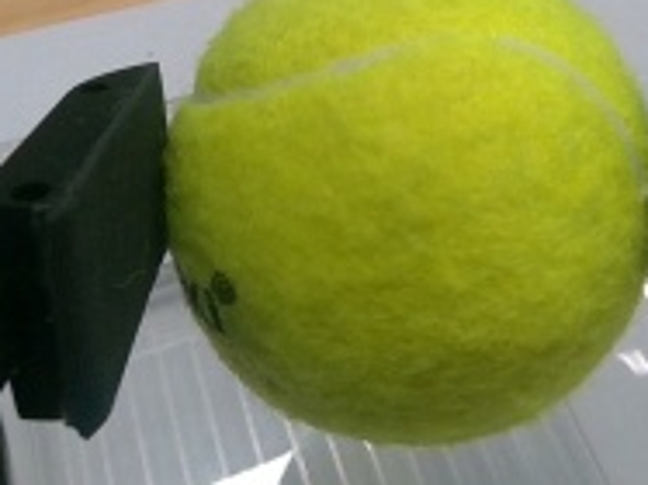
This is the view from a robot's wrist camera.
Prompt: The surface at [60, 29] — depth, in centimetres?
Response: 31.2 centimetres

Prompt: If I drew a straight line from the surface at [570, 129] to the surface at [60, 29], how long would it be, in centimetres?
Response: 28.7 centimetres

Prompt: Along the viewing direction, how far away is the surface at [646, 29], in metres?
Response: 0.304 metres

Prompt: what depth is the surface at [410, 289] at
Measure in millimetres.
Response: 70 millimetres

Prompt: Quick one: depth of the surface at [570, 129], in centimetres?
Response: 6.9 centimetres

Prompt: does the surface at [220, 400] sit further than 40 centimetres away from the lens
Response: no

